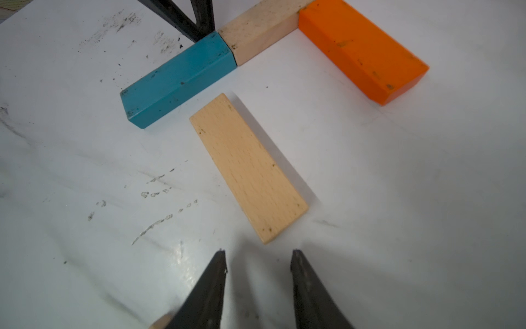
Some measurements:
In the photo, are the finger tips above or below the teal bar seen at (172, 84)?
below

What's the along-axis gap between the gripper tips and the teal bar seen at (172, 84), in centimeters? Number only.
8.0

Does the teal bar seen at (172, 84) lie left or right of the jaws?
left

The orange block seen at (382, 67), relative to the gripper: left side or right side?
right

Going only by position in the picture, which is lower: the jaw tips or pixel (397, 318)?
pixel (397, 318)

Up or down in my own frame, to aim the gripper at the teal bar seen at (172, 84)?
up

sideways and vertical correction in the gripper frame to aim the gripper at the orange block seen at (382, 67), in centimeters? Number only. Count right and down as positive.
[7.5, -8.4]

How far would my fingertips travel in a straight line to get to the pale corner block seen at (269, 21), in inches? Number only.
6.0

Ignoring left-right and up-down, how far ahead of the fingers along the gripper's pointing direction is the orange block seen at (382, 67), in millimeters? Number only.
59

